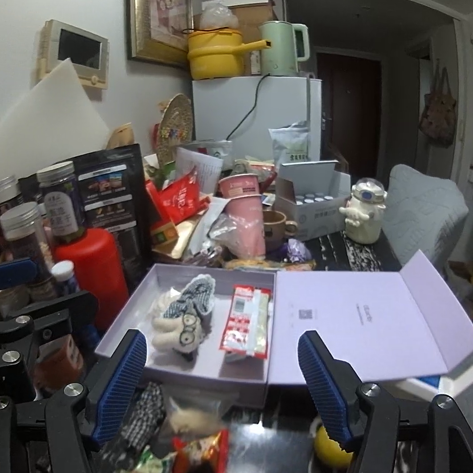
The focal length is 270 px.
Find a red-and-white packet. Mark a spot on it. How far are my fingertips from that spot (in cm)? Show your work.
Where the fingertips would meet: pixel (225, 335), depth ≈ 12.9 cm
Red-and-white packet: pixel (246, 327), depth ≈ 34.7 cm
Forward = object depth − fingertip depth = 34.7 − 12.9 = 21.8 cm
Right of the fingertips ≈ 3.0 cm
Down from the fingertips ≈ 5.0 cm
Distance = √(forward² + right² + down²) = √(21.8² + 3.0² + 5.0²) = 22.6 cm
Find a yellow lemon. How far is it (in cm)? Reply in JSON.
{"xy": [328, 451], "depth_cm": 21.1}
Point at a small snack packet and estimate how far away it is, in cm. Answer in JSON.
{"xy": [209, 450], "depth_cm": 22.6}
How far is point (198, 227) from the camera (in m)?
0.545
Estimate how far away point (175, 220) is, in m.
0.576
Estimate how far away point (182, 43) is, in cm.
84.3
